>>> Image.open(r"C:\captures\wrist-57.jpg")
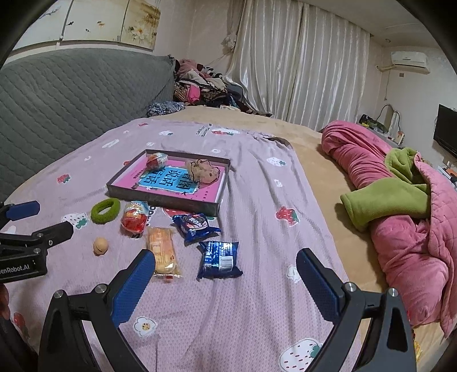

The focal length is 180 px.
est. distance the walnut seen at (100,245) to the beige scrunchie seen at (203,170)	30.8 centimetres
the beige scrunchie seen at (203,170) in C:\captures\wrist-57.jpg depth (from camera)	45.6 centimetres
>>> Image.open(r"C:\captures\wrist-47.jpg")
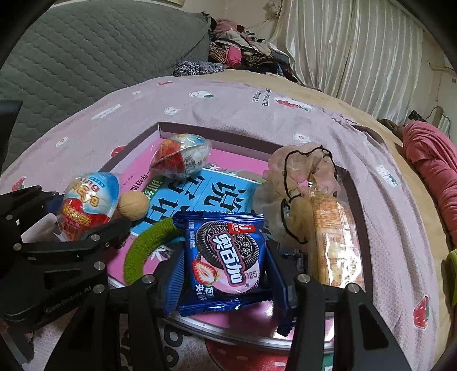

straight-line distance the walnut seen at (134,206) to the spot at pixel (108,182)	3.4 centimetres
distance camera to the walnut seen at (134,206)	14.8 centimetres
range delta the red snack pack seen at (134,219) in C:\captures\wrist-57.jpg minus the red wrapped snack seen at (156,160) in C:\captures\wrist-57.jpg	-18.9 centimetres
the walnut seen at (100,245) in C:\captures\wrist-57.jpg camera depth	24.8 centimetres
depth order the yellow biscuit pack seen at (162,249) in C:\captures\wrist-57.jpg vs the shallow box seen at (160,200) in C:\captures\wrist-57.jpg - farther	the shallow box
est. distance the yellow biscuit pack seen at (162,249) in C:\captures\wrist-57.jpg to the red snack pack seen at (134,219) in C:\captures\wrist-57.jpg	8.9 centimetres
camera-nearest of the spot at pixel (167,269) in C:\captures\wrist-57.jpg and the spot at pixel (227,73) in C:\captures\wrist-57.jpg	the spot at pixel (167,269) in C:\captures\wrist-57.jpg
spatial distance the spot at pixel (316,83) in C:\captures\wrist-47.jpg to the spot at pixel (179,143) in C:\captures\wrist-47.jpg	245.1 centimetres
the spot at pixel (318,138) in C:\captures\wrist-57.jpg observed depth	116.7 centimetres
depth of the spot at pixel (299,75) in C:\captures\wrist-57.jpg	198.8 centimetres
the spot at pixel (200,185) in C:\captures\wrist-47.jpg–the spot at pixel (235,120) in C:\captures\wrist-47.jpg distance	18.1 centimetres
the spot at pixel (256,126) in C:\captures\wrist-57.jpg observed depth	111.8 centimetres
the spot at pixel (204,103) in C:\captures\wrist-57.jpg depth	175.3 centimetres
